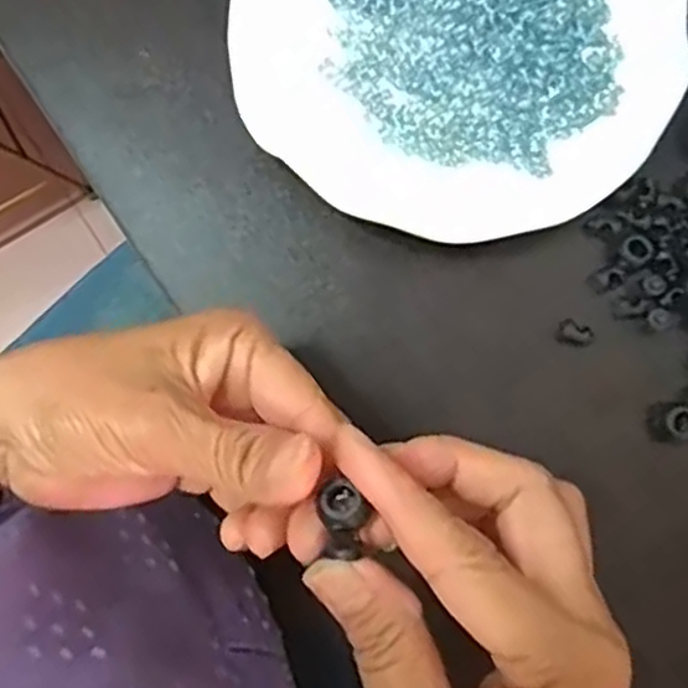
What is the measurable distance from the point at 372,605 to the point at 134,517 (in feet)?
0.511

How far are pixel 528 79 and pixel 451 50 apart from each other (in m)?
0.035

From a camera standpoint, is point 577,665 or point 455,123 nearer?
point 577,665

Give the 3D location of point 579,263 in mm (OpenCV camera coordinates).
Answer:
(98, -34, 345)

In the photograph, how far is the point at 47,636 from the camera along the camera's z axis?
0.266 metres

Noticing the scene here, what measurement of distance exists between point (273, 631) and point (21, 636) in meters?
0.186

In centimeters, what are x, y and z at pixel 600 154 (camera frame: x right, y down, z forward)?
(10.3, -7.7, 32.9)

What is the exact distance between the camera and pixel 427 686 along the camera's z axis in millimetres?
227

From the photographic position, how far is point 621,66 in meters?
0.336

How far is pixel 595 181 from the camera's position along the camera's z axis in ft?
1.074

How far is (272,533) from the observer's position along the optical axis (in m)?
0.258

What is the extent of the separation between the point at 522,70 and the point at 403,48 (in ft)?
0.167

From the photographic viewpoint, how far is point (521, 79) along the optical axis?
0.336 meters

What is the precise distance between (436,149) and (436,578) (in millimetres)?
182

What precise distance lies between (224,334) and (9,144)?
73.3 centimetres

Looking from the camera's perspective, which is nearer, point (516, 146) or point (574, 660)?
point (574, 660)

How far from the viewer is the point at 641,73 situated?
13.11 inches

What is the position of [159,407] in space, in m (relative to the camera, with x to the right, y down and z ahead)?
(-0.054, 0.018, 0.240)

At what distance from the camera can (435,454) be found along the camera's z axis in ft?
0.832

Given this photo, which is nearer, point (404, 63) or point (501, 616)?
point (501, 616)

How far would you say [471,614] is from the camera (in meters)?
0.222
